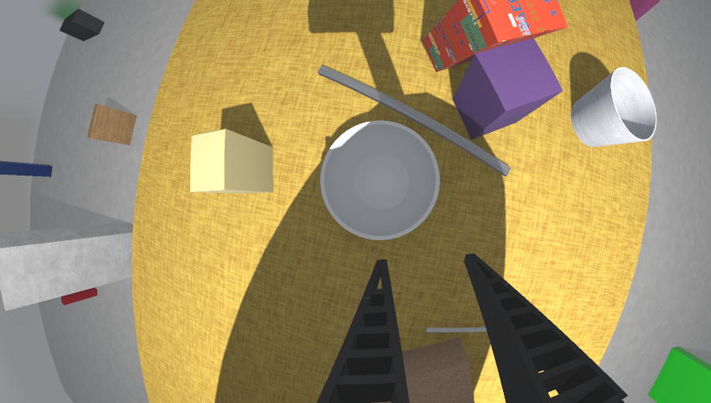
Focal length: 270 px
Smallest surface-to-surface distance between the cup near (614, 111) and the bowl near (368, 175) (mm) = 174
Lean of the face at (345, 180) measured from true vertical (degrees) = 45
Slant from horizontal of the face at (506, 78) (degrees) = 0
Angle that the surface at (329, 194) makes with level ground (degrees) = 65
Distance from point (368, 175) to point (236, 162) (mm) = 123
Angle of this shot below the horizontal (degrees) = 81
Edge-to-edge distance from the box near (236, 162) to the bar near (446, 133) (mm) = 94
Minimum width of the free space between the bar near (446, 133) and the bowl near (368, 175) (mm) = 28
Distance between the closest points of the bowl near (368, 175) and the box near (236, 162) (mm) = 63
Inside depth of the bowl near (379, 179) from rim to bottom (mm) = 30
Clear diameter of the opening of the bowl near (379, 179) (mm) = 96
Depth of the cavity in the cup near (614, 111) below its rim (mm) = 79
